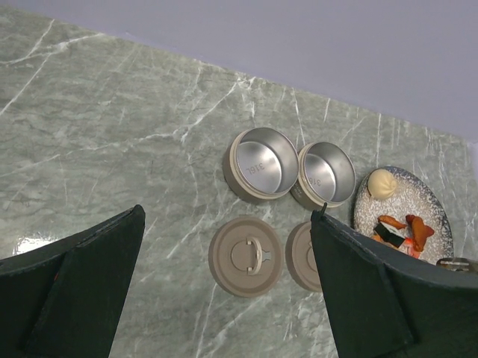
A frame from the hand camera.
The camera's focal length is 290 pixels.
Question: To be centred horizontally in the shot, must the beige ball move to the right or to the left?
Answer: left

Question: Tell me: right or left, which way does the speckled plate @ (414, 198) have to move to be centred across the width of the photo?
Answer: left

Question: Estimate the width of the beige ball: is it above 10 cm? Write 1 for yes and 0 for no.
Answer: 0

